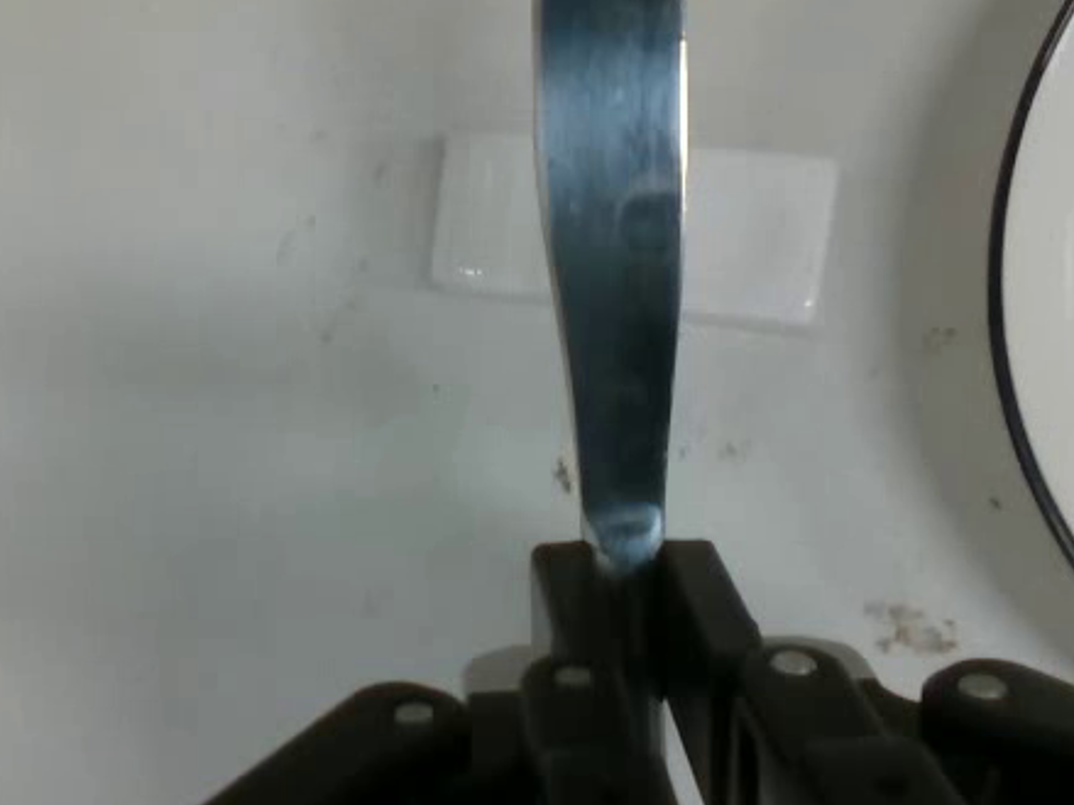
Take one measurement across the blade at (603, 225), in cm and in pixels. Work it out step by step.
Physical size ≈ 1.6 cm
Edge pixels: (546, 225), (681, 225)
Size in pixels = 681 − 546 = 135 px
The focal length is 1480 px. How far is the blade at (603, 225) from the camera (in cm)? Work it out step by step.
Distance = focal length × physical size ÷ size in pixels = 1480 × 1.6 ÷ 135 = 17.5 cm
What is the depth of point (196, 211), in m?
0.315
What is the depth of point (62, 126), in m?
0.321
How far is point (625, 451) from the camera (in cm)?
19.0
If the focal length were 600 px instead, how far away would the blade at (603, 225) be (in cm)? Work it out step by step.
Distance = focal length × physical size ÷ size in pixels = 600 × 1.6 ÷ 135 = 7.1 cm
